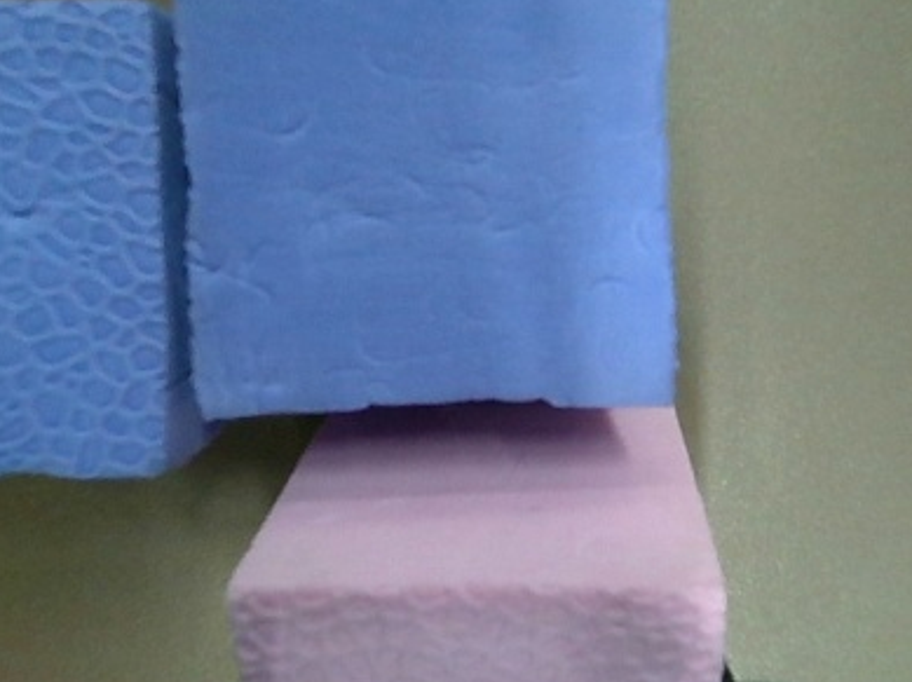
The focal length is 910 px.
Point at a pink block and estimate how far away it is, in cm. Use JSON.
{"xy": [477, 594], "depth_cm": 10.5}
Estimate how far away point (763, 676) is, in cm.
18.9
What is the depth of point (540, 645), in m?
0.107
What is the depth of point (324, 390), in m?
0.115
